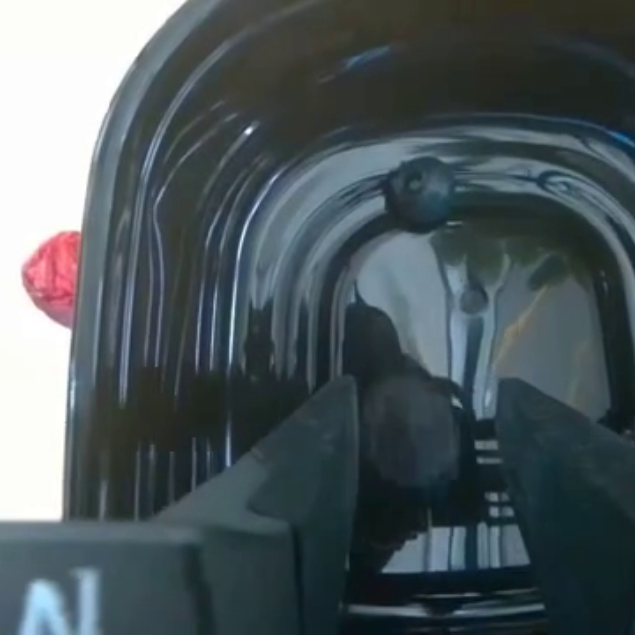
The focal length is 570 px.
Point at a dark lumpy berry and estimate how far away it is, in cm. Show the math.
Position in the image: (420, 182)
Opposite edges: (419, 157), (419, 230)
Apparent span = 230 - 157 = 73 px
True span ≈ 1.7 cm
Distance from the camera = focal length * true span / apparent span = 570 * 1.7 / 73 = 13.3 cm
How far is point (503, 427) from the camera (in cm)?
9.8
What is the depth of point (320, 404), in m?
0.09
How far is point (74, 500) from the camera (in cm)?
8.6
